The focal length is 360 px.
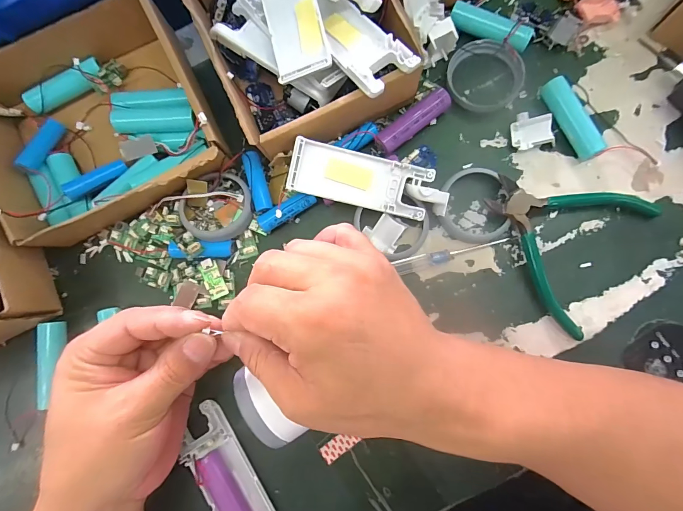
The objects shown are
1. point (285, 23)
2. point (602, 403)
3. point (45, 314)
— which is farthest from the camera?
point (45, 314)

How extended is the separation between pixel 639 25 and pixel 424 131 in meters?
0.19

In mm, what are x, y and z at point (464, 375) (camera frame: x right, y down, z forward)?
(64, 63, 188)

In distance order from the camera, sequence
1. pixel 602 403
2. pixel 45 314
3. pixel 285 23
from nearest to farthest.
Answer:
1. pixel 602 403
2. pixel 285 23
3. pixel 45 314

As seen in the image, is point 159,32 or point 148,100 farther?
point 148,100

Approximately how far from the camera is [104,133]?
30.9 centimetres

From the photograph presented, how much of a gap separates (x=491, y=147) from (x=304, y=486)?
299mm

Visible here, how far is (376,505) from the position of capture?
258 millimetres

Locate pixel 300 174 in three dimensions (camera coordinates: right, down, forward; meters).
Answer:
(-0.030, -0.060, 0.265)

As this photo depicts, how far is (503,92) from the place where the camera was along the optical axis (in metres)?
0.29

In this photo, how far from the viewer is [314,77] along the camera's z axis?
0.26 m

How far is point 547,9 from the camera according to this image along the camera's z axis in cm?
29.6

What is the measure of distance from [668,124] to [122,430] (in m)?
0.43

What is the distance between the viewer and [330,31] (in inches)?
10.38

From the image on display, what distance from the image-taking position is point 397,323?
0.593 ft

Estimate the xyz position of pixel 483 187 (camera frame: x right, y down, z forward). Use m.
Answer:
(0.112, -0.053, 0.283)

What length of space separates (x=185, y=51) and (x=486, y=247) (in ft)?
1.01

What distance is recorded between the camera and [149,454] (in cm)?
20.5

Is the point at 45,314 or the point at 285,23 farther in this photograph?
the point at 45,314

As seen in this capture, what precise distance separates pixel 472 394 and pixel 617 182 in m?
0.21

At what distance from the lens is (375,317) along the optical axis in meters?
0.17

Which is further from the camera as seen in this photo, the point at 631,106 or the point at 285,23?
the point at 631,106

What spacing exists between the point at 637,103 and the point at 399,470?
338mm
